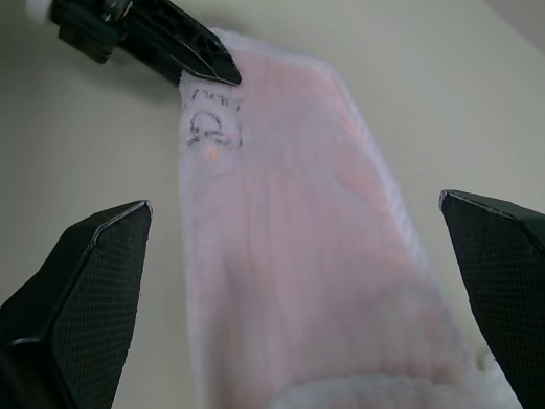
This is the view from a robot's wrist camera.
Question: Could you tell me how far apart point (304, 319) and point (326, 88) really are? Tell me briefly.
Answer: Around 164 mm.

Question: Based on this photo, what's the distance between point (425, 360) and point (248, 146)? Tell me briefly.
Answer: About 129 mm apart.

Question: Camera-to-point (248, 146) range? Answer in a sentence.
Answer: The depth is 221 mm.

Question: Which sits further from the lens, point (304, 319) or point (297, 68)? Tell me briefly.
Answer: Probably point (297, 68).

Question: From the camera, how far is point (425, 360)? Tell me briefly.
Answer: 162 mm from the camera.

Question: Looking at this photo, what's the depth of point (83, 402)? Answer in a sentence.
Answer: Its depth is about 64 mm.

